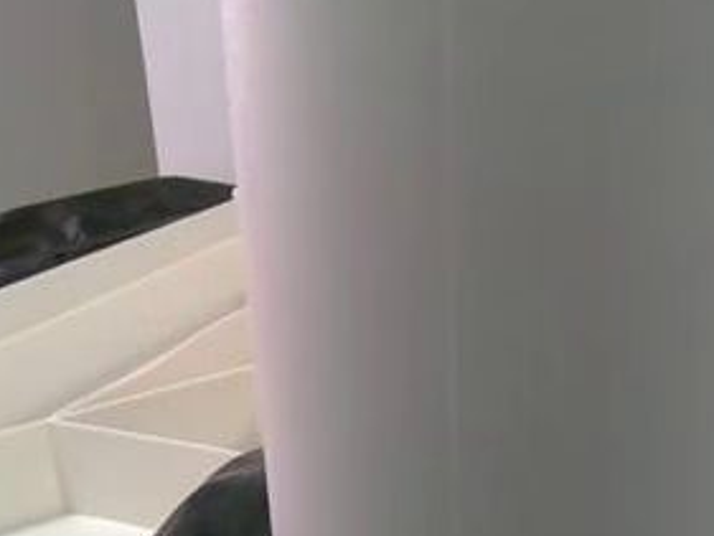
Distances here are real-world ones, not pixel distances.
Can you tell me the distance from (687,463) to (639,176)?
15mm

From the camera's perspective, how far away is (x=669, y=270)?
52 mm

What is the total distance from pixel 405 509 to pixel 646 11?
0.029 meters

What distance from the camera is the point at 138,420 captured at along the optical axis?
355 mm

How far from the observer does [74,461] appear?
1.114ft

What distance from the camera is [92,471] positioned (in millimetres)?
338

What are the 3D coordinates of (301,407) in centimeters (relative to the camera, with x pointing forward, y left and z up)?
(5.8, 0.3, -0.8)

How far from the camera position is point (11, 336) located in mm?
483

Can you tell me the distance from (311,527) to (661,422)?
2.1 centimetres

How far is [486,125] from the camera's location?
53 millimetres

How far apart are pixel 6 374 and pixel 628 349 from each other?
426 mm

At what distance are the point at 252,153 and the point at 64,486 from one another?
305mm

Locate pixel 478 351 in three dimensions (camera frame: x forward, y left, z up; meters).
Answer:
(0.053, -0.006, -0.004)

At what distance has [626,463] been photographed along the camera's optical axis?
0.170 feet

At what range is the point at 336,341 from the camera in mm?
56

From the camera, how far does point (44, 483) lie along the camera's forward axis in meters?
0.341

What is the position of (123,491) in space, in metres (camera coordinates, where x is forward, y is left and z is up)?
(0.334, 0.076, -0.073)
